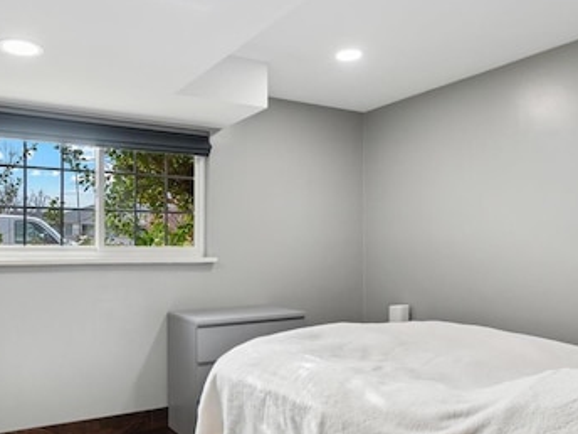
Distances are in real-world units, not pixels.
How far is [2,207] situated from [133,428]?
1650mm

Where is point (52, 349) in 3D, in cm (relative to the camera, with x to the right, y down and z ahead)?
(-146, 82, 309)

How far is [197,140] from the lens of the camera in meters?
3.64

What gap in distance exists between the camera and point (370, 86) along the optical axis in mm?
3845

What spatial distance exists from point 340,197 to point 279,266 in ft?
2.58

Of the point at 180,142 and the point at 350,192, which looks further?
the point at 350,192

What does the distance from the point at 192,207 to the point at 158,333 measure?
924 mm

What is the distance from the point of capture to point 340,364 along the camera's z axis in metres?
2.05

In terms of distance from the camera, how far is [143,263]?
343cm

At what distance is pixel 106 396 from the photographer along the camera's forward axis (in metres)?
3.27

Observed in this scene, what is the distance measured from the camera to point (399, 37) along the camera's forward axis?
9.83ft

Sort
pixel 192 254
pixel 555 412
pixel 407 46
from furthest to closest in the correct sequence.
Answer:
1. pixel 192 254
2. pixel 407 46
3. pixel 555 412

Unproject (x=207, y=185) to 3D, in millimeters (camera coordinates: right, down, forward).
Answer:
(-587, -218, 3722)

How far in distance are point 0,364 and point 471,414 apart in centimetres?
265

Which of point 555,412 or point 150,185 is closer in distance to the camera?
point 555,412

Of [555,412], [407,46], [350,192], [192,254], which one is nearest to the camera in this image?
[555,412]

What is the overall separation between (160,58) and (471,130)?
7.22 feet

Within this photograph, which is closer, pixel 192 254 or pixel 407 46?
pixel 407 46

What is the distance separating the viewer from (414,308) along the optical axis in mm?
4065

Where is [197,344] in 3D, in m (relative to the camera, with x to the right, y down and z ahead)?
(-0.57, 0.78, 3.17)

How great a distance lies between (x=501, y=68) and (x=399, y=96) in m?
0.78

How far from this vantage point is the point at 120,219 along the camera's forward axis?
11.5 feet

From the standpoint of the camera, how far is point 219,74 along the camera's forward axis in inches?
120
